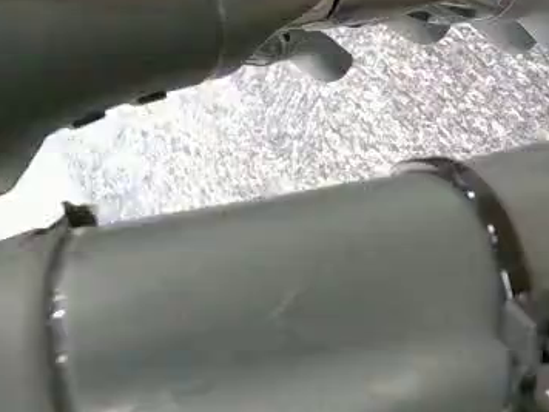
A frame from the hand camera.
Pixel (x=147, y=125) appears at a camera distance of 54.2 inches.
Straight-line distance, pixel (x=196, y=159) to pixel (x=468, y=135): 23.8 inches.
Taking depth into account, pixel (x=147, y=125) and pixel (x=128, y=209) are 6.9 inches apart.
